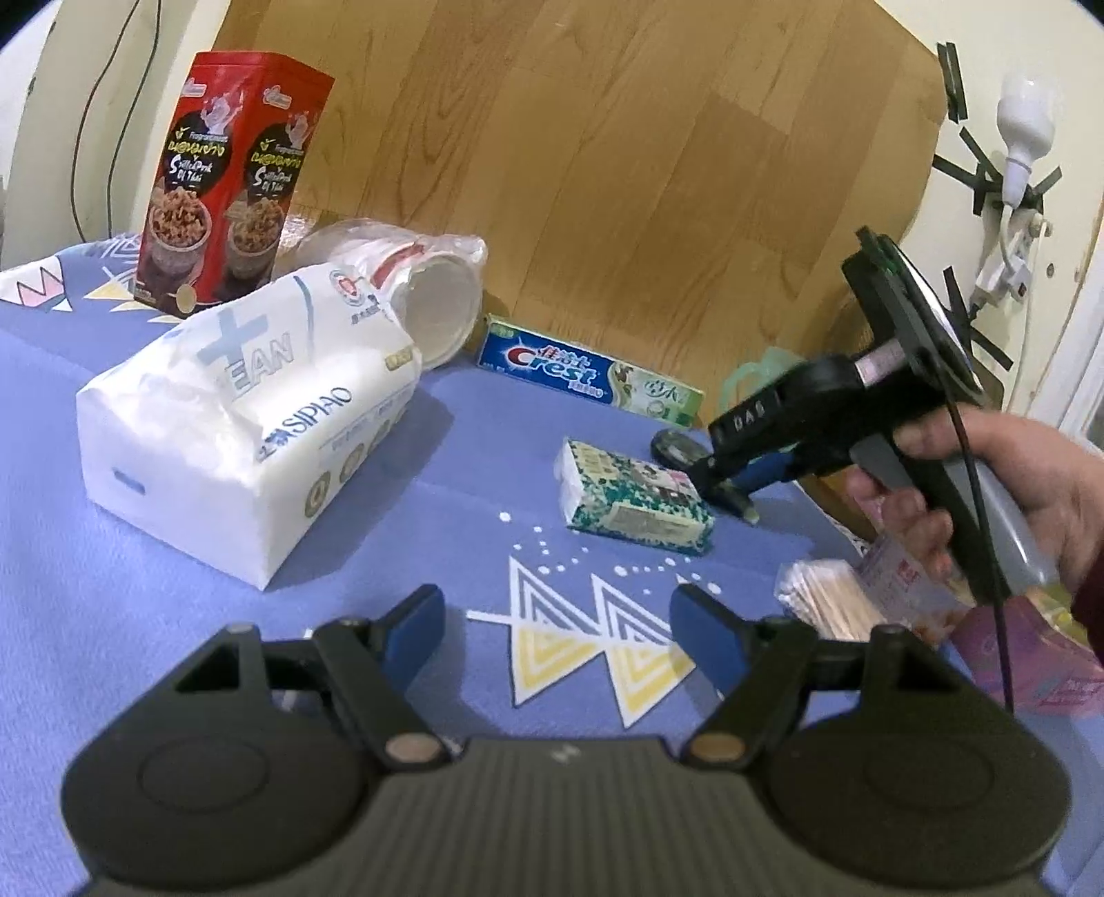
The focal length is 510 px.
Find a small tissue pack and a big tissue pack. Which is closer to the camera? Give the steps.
Small tissue pack: pixel (634, 497), depth ≈ 23.3 cm
Big tissue pack: pixel (242, 428), depth ≈ 12.0 cm
Compare the depths: 12.0 < 23.3
Closer: big tissue pack
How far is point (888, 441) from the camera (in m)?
0.219
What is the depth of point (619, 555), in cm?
22.9
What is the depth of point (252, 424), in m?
0.126
